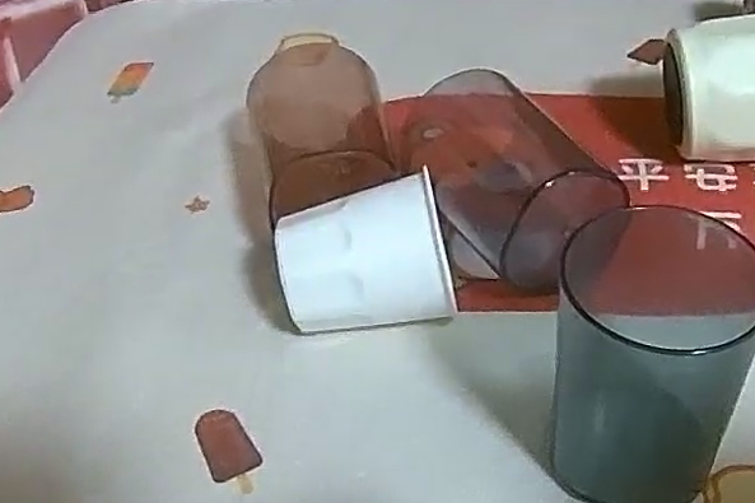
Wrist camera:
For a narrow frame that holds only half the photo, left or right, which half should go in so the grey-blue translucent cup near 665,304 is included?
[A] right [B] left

[A]

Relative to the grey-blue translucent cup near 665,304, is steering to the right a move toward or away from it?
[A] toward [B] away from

[A]

